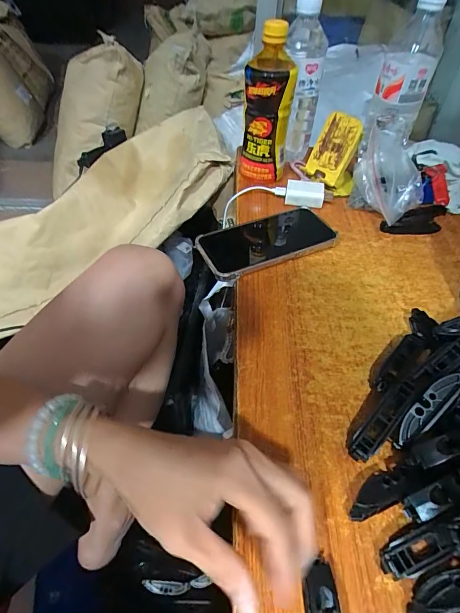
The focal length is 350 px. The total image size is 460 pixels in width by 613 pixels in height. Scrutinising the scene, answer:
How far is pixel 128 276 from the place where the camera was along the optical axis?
1.161ft

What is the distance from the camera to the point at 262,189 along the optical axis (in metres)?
0.526

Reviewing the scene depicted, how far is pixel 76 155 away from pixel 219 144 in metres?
0.792

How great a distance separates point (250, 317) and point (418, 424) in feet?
0.580

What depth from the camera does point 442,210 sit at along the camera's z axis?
0.495 meters

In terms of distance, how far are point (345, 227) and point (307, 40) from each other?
259mm

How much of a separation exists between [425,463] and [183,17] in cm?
193.1

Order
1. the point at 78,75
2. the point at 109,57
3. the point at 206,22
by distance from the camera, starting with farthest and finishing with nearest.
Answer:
the point at 206,22
the point at 78,75
the point at 109,57

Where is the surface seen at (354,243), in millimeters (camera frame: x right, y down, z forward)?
(161, -82, 460)

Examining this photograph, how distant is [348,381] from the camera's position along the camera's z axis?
1.058 ft

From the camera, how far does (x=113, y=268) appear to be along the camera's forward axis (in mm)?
358

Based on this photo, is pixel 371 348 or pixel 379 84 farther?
pixel 379 84

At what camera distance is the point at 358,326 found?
365 mm

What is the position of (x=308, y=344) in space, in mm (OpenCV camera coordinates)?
(77, 37, 349)

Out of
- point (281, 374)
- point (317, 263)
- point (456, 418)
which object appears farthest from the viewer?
point (317, 263)

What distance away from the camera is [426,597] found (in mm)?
209

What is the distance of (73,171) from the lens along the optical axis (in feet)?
4.013

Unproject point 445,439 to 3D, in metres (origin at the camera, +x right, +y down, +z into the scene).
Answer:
(0.154, 0.095, 0.254)

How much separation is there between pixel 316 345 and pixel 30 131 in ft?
6.712

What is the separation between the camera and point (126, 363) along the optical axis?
13.93 inches

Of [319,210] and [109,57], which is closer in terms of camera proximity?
[319,210]

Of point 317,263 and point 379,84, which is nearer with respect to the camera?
point 317,263

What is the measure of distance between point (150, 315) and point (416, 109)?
18.94 inches
